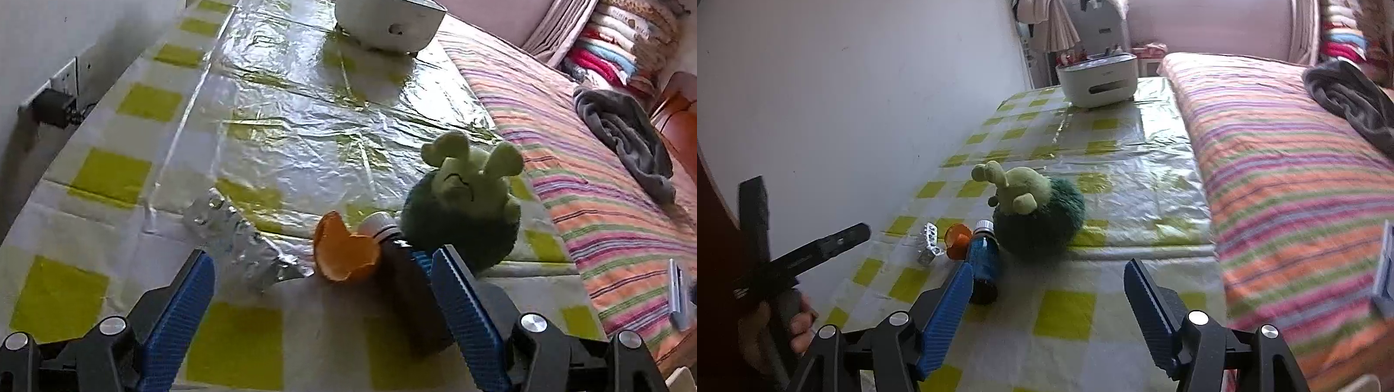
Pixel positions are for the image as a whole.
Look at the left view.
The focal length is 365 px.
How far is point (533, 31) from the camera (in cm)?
249.6
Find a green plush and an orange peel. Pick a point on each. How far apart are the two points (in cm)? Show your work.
Green plush: at (466, 205), depth ~ 24.9 cm
Orange peel: at (344, 249), depth ~ 23.4 cm
Gap in the image plane ~ 9.4 cm
Depth gap = 24.9 - 23.4 = 1.5 cm
Straight-line distance = sqrt(gap in the image plane**2 + depth gap**2) = sqrt(9.4**2 + 1.5**2) = 9.5 cm
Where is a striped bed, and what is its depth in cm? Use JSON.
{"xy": [620, 205], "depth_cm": 51.2}
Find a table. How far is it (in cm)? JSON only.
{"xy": [241, 353], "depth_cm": 18.6}
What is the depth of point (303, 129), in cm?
38.3
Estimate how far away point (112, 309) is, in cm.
17.5
